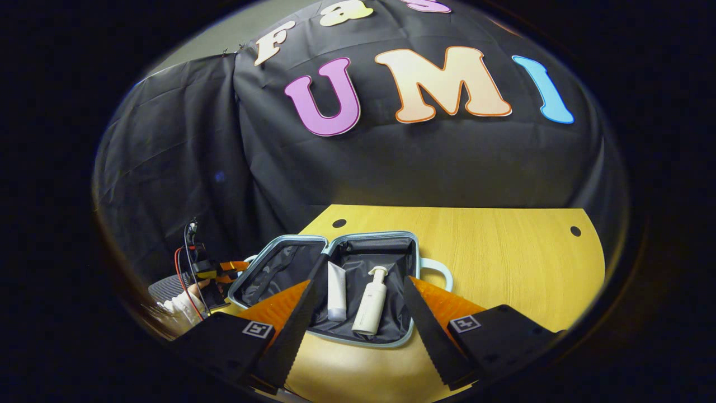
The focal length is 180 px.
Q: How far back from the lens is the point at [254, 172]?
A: ~32.7 inches
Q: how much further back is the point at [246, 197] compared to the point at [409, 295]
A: ~27.4 inches
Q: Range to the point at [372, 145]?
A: ~23.0 inches
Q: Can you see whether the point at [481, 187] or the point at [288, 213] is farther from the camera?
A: the point at [288, 213]
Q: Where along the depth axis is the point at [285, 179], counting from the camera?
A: ~34.1 inches
